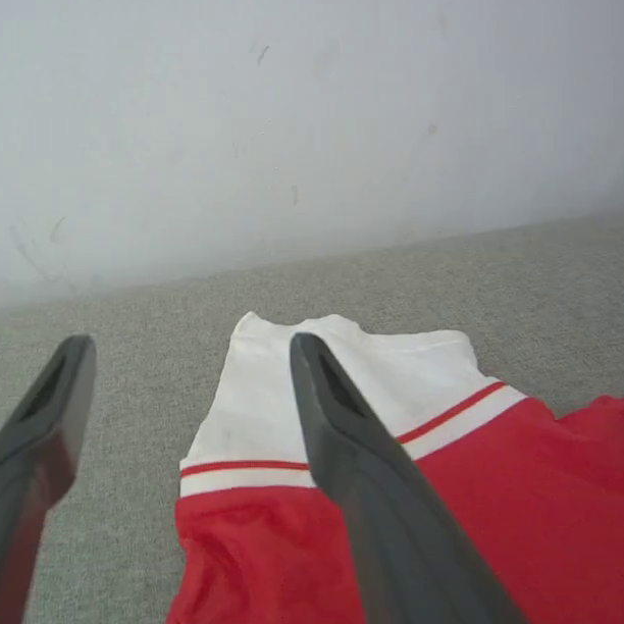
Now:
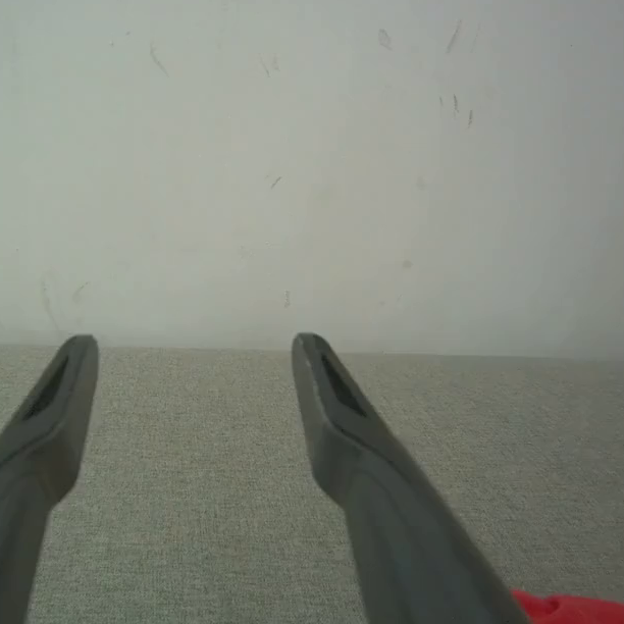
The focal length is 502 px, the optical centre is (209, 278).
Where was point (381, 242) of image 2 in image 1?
[397, 109]
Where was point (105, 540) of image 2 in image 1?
[137, 570]
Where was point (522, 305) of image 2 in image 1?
[562, 155]
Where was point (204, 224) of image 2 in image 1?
[183, 127]
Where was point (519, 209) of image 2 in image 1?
[559, 40]
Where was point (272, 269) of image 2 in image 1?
[272, 165]
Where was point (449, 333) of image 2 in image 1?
[479, 201]
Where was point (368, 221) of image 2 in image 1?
[379, 87]
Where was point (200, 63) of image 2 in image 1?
out of view
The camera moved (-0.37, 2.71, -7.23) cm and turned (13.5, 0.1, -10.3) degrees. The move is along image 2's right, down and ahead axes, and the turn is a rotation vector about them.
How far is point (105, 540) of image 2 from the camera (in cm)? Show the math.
In image 1: (137, 570)
Lens distortion: small
Corrected for the turn = (137, 570) rotated by (-13.5, -0.1, 10.3) degrees = (50, 734)
Shift in y = 734 - 540 = 194 px
Pixels from centre = 734 - 278 = 456 px
Depth = (focal length * move down - pixels from centre * move ahead) / shift = (502 * 2.71 - 456 * (-7.23)) / 194 = (1360.42 - (-3296.88)) / 194 = 4657.3 / 194 = 24.0 cm
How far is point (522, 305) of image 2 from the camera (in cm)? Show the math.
In image 1: (562, 155)
Lens distortion: too large to triangulate
Depth by eye: about 56.8 cm
